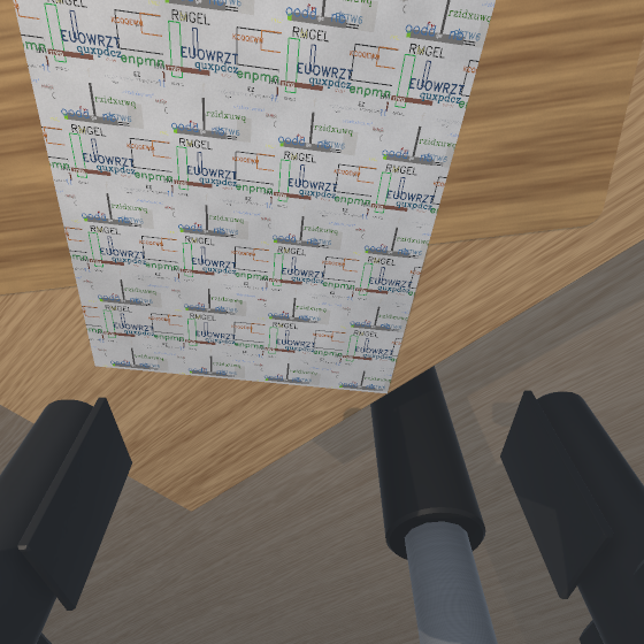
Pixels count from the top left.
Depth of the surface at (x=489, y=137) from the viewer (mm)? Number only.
223

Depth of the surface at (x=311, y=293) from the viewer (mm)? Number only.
276

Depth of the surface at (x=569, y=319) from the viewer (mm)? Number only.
1158

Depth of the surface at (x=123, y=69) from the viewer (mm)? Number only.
208

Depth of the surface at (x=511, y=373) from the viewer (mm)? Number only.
1265

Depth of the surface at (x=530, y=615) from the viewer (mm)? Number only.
2131

